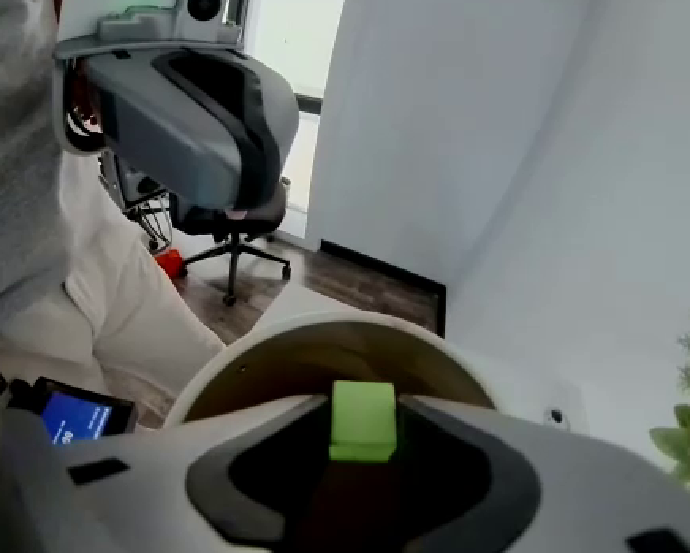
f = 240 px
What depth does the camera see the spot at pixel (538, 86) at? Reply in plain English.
From where the picture was taken, the spot at pixel (538, 86) is about 66.8 cm away.
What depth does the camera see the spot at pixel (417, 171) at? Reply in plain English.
From where the picture was taken, the spot at pixel (417, 171) is about 114.1 cm away.
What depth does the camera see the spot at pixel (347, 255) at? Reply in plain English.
From where the picture was taken, the spot at pixel (347, 255) is about 165.2 cm away.
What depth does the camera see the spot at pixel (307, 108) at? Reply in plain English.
From where the picture was taken, the spot at pixel (307, 108) is about 132.3 cm away.
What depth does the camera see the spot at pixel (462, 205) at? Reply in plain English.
From where the picture was taken, the spot at pixel (462, 205) is about 114.1 cm away.
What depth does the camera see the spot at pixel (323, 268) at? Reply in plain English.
From where the picture was taken, the spot at pixel (323, 268) is about 160.0 cm away.
